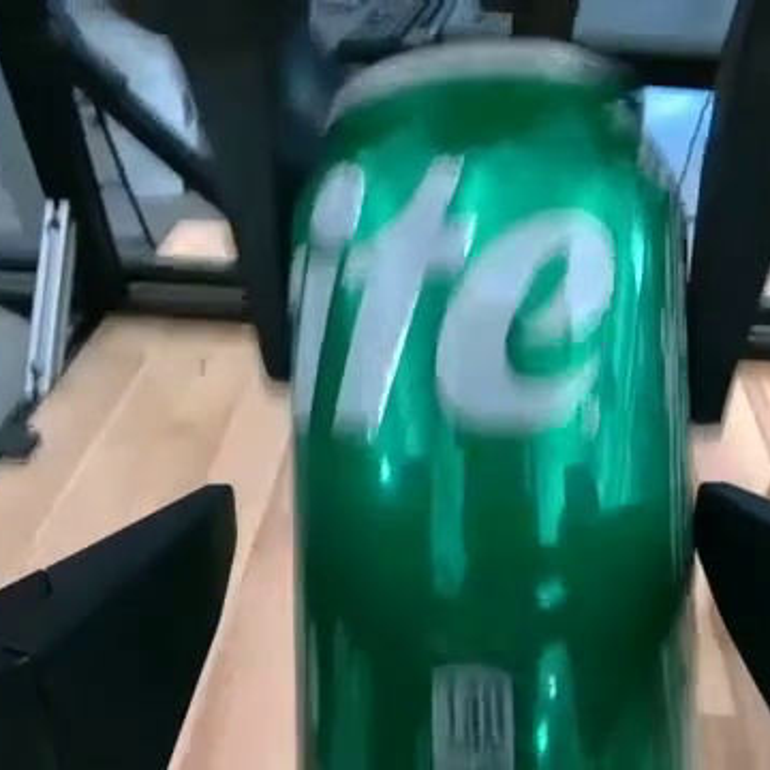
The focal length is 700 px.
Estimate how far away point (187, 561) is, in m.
0.088
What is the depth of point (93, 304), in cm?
60.2
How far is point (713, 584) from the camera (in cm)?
10.2
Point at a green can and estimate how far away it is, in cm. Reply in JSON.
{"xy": [490, 388], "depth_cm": 8.9}
